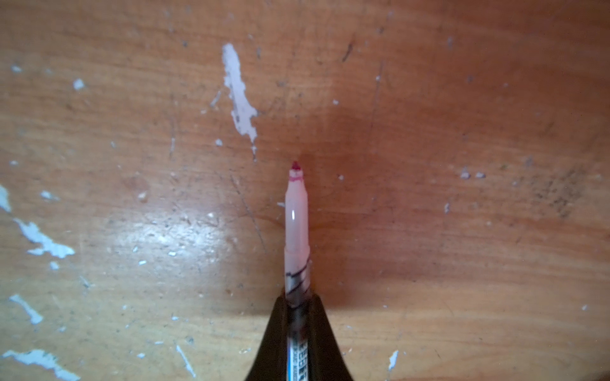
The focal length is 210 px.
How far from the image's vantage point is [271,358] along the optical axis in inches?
2.44

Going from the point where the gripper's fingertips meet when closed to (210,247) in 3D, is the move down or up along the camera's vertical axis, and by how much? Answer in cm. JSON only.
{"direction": "up", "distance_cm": 2.6}

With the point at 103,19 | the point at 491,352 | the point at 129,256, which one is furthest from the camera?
the point at 491,352

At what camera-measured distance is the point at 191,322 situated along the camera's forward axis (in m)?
0.097

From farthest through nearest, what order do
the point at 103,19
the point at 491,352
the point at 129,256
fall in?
1. the point at 491,352
2. the point at 129,256
3. the point at 103,19

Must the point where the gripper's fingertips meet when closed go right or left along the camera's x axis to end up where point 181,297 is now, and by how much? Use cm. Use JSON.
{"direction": "left", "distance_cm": 4.9}

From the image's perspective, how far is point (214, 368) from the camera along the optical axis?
0.106 metres

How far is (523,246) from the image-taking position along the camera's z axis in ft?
0.323

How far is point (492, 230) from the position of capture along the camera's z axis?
3.73 inches

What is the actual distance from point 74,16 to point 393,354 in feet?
0.595

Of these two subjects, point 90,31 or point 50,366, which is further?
point 50,366

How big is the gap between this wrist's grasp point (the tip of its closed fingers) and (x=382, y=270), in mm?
42

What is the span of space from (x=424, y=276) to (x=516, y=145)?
6.3 centimetres

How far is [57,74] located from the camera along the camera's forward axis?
6.6 cm

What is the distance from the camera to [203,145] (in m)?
0.076

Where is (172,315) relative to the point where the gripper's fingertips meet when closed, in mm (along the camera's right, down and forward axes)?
(-55, 4, 1)

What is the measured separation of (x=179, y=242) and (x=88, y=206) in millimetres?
34

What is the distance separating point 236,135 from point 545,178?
12.7cm

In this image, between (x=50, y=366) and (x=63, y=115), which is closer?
(x=63, y=115)

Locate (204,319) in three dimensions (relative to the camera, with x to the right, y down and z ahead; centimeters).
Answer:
(-4.2, 5.8, 9.7)

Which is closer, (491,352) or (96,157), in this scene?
(96,157)

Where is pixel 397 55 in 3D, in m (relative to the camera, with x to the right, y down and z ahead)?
(0.034, -0.041, 0.072)

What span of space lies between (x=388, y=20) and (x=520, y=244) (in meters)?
0.109

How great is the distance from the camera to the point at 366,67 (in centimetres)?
7.2

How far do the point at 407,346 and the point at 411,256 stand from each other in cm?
5.2

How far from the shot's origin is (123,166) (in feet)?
0.248

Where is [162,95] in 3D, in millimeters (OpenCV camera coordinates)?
(-44, -27, 70)
